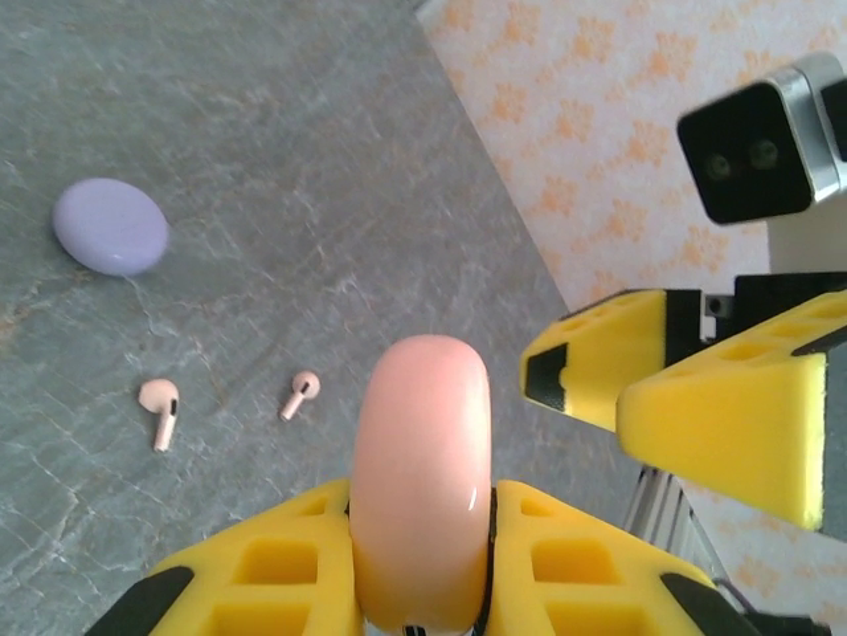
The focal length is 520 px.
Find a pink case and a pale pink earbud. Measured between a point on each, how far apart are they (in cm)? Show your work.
Pink case: pixel (421, 477), depth ≈ 6.7 cm
Pale pink earbud: pixel (159, 395), depth ≈ 23.9 cm
Offset across the image ≈ 12.0 cm
Depth offset = 23.9 − 6.7 = 17.2 cm
Straight-line distance = √(offset across the image² + depth offset²) = √(12.0² + 17.2²) = 21.0 cm
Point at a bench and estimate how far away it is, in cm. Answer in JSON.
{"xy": [265, 119], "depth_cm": 37.9}
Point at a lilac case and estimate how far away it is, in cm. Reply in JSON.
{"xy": [111, 227], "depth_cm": 24.2}
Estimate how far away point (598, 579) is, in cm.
6.8
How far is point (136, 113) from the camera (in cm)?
30.1
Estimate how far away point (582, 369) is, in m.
0.178
